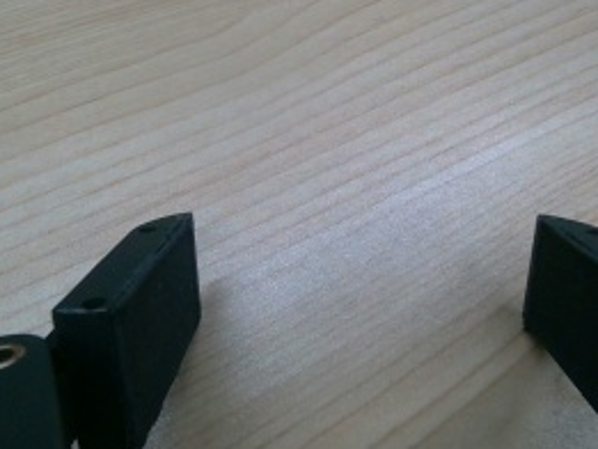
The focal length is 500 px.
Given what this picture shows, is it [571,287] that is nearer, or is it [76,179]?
[571,287]

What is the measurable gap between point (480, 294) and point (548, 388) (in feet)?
0.074

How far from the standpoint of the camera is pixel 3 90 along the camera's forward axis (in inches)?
5.47

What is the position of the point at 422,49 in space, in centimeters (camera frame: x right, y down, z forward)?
(3.6, -5.1, 14.3)

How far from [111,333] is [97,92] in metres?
0.092

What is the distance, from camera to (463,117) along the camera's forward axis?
0.428 ft

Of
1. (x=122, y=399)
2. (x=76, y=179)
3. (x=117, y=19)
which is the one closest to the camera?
(x=122, y=399)

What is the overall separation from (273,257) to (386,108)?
0.172 feet

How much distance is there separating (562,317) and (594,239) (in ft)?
0.043

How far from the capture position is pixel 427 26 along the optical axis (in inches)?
5.82

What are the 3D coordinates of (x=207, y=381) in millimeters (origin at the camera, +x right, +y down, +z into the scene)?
(-18, 31, 100)

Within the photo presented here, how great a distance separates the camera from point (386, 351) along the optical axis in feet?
0.334

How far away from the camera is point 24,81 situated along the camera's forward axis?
5.52 inches

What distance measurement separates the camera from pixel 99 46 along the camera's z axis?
0.146 m

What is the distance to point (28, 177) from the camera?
12.4 centimetres

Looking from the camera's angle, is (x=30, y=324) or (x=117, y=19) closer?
(x=30, y=324)

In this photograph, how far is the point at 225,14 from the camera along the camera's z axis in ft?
0.499

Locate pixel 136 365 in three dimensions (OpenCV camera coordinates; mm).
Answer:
(-23, 20, 72)

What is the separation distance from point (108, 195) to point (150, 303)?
54 millimetres

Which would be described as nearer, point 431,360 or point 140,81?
point 431,360

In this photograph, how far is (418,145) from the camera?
0.127 meters

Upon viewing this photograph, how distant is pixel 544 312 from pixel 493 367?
20 millimetres

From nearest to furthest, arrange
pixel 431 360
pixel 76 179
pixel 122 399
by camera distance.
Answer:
pixel 122 399 → pixel 431 360 → pixel 76 179
